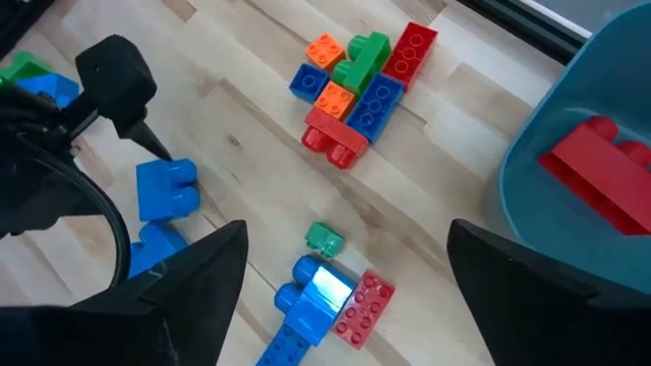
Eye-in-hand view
From the hand's current position, the red block @ (596, 175) is to the right.
Only counting the approach direction, the red block @ (596, 175) is forward of the fingertip plane by 15.6 cm.
